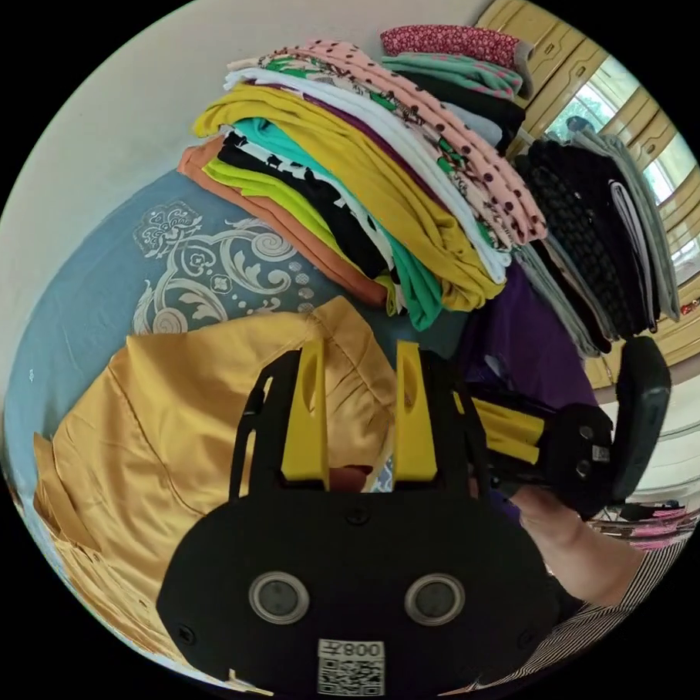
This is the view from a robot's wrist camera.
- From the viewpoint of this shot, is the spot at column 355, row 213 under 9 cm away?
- nope
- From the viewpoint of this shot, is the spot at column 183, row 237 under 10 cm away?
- nope
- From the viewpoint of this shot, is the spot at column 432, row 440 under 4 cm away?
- nope
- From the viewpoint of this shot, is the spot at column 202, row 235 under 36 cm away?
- yep
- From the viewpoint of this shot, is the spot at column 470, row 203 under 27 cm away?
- yep
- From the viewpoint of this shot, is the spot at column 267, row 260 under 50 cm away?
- yep
